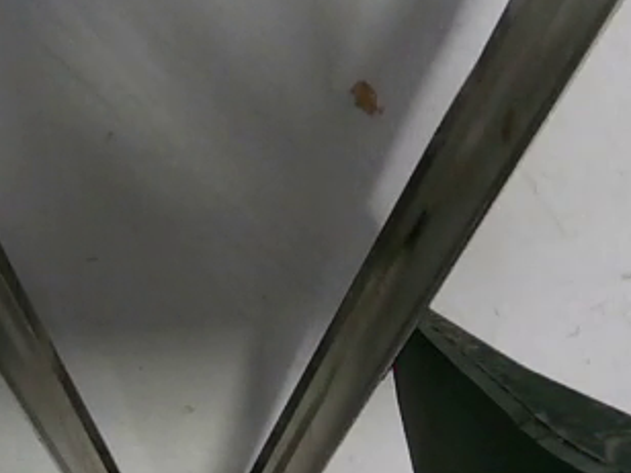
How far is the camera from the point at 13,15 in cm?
11.0

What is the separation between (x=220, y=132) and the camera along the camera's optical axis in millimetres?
129

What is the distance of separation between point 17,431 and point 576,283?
4.71 inches

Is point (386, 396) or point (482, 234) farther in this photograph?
point (386, 396)

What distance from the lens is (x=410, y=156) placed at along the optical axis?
13.9 centimetres

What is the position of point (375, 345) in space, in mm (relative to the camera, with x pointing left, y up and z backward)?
(-11, -20, -150)

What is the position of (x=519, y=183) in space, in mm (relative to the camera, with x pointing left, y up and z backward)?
(-35, 9, -147)

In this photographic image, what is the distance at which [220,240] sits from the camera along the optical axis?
14.3cm

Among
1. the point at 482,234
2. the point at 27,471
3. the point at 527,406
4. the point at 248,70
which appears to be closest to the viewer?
the point at 527,406

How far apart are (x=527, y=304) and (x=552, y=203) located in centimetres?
2.5

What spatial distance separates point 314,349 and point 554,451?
83mm

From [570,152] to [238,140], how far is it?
0.057 metres

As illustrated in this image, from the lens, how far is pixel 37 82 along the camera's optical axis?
4.61 inches

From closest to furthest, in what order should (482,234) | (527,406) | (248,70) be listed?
(527,406)
(248,70)
(482,234)

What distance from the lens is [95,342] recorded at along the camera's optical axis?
0.154 metres

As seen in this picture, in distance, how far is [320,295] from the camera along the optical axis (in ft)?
0.512

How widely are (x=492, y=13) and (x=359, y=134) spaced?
0.027 m

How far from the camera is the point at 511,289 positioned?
16.4 cm

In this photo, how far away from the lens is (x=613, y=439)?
9.0cm

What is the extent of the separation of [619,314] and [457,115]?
0.067 m

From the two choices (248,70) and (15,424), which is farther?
(15,424)

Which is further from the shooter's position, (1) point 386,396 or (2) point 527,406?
(1) point 386,396

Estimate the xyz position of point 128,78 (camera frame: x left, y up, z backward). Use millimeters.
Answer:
(29, 24, -120)
